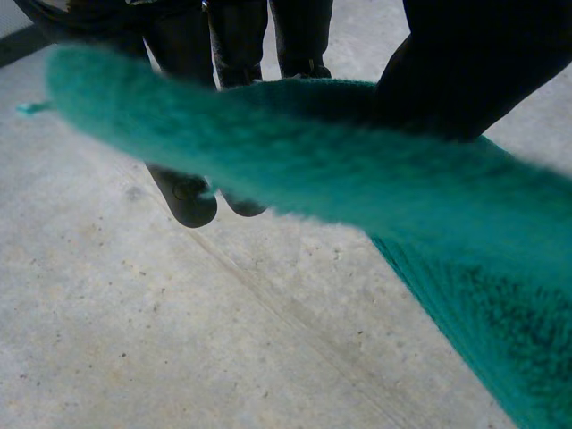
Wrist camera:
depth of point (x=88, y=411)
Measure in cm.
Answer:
Around 63.3 cm.
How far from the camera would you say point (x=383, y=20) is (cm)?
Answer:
Around 127.1 cm.
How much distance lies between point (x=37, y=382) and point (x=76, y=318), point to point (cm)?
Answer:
Around 12.6 cm.
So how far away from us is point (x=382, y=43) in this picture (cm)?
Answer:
Around 120.3 cm.
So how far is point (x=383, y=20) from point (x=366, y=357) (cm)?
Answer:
Around 117.3 cm.
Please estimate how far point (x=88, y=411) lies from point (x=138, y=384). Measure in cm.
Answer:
Around 9.3 cm.
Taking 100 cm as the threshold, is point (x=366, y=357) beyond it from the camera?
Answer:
No.
